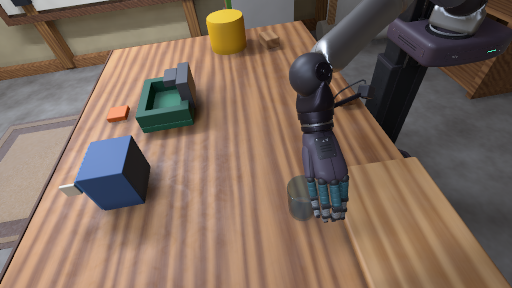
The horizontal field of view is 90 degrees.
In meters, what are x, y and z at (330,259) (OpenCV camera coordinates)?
(0.165, 0.255, 0.570)

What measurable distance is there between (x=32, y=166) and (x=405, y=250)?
2.637 metres

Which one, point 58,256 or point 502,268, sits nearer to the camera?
point 58,256

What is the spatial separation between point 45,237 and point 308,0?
3490mm

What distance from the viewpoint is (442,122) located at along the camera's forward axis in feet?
6.722

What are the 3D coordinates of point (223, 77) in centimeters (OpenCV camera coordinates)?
(-14.2, -29.0, 112.7)

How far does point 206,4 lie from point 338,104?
10.311 ft

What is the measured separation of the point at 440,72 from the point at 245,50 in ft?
7.316

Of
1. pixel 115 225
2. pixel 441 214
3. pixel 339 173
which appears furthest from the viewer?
pixel 115 225

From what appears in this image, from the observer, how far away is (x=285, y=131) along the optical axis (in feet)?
2.825

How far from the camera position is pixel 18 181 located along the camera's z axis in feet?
6.554

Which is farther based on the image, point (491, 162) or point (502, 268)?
point (491, 162)

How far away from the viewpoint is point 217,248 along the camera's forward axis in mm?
609

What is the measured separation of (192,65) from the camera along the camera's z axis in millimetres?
1224

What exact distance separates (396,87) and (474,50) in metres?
0.328

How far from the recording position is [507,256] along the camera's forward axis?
53.06 inches

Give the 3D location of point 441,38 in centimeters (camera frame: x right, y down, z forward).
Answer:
(57.3, -32.6, 79.7)

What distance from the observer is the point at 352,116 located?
883 mm

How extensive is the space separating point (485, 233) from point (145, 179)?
1.785 meters

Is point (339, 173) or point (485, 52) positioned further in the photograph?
point (485, 52)

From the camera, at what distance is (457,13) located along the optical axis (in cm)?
76.2

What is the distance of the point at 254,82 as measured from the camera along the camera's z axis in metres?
1.079

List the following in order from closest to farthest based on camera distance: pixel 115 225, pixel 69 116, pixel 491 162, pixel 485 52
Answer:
pixel 115 225, pixel 485 52, pixel 491 162, pixel 69 116
